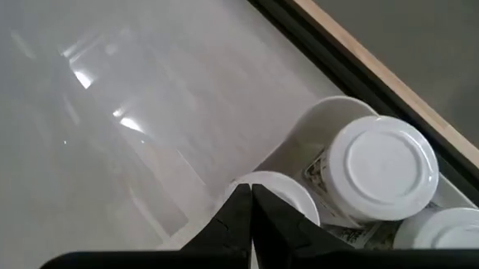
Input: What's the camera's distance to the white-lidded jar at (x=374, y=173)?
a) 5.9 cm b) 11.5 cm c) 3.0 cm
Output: b) 11.5 cm
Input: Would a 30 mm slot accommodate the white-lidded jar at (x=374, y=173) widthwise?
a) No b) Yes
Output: a) No
